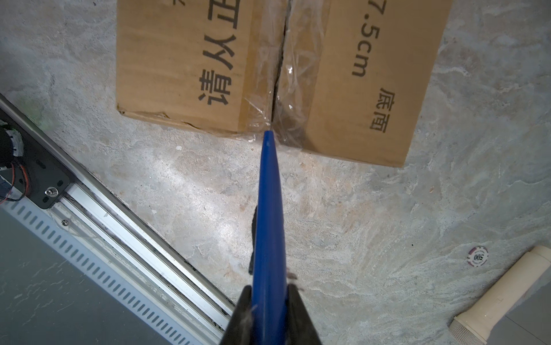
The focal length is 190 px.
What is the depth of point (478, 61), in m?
0.311
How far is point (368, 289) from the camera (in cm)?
38.1
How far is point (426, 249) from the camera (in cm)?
37.1
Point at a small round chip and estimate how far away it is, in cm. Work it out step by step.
Pixel: (478, 256)
Edges: (469, 264), (485, 248)
Size in the image = √((485 - 469)² + (264 - 248)²) = 23 px
Physical size ≈ 4.2 cm
Depth = focal length · physical size / size in the image = 190 · 4.2 / 23 = 34.7 cm
